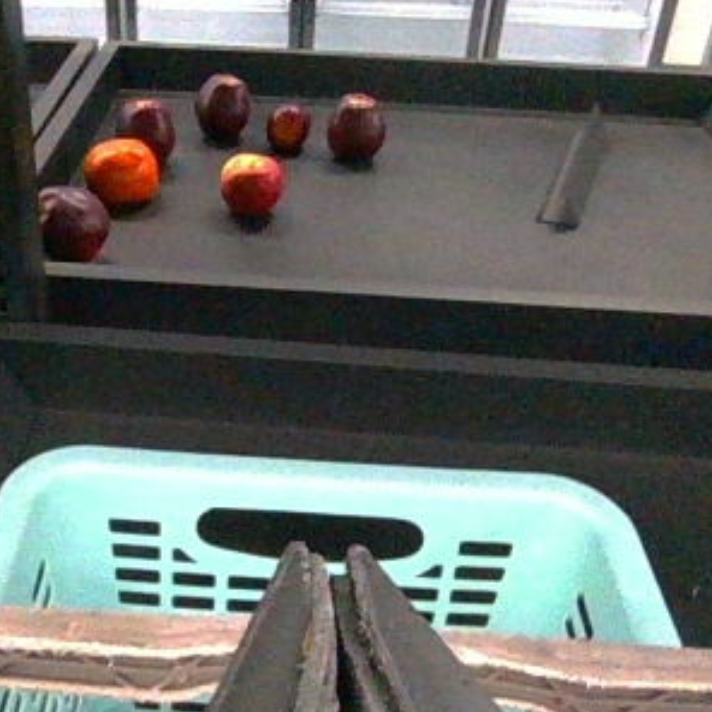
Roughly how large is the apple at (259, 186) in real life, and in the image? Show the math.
True size ≈ 7.7 cm
Edge pixels: (219, 179), (283, 191)
Size in the image = √((283 - 219)² + (191 - 179)²) = 65 px
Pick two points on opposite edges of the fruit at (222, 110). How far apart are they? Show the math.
True size ≈ 9.2 cm
Edge pixels: (222, 75), (222, 143)
Size in the image = 143 - 75 = 68 px
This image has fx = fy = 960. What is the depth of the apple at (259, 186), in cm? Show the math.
Depth = focal length × true size / size in the image = 960 × 7.7 / 65 = 113.7 cm
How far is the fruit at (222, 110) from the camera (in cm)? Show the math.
Depth = focal length × true size / size in the image = 960 × 9.2 / 68 = 129.9 cm
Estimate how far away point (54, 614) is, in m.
0.225
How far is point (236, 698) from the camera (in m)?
0.073
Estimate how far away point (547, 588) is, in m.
0.448
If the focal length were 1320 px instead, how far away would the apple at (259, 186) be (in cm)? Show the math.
Depth = focal length × true size / size in the image = 1320 × 7.7 / 65 = 156.4 cm
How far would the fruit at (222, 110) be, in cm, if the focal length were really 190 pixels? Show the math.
Depth = focal length × true size / size in the image = 190 × 9.2 / 68 = 25.7 cm
